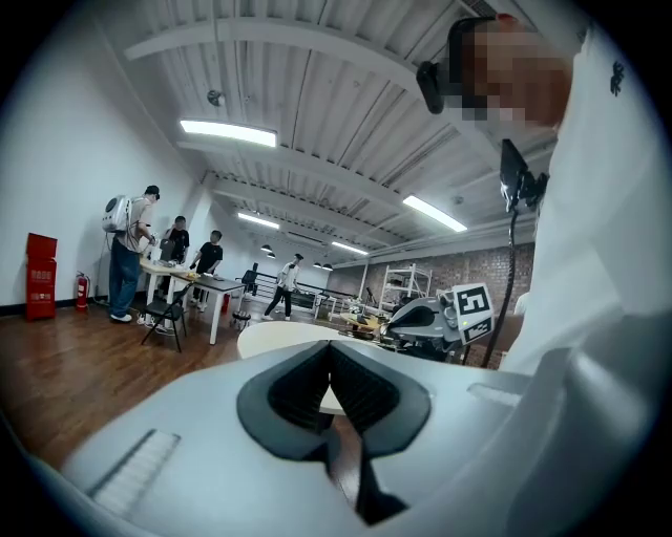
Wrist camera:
Is the gap between the camera and point [379, 191] smaller than 0.9 m? Reply YES or NO.
=> NO.
Point [457, 337] and point [298, 188]: which of them is farther from the lens?
=> Point [298, 188].
What depth does the camera see point [275, 179] at?
=> 2.14 m.
How far back from the lens is point [233, 149]?
=> 1.29 m.
Please give distance of point [233, 149] from point [333, 195].
=> 1.46 m.
How far is point [333, 195] from me, looking through this camera?
=> 2.28 m.
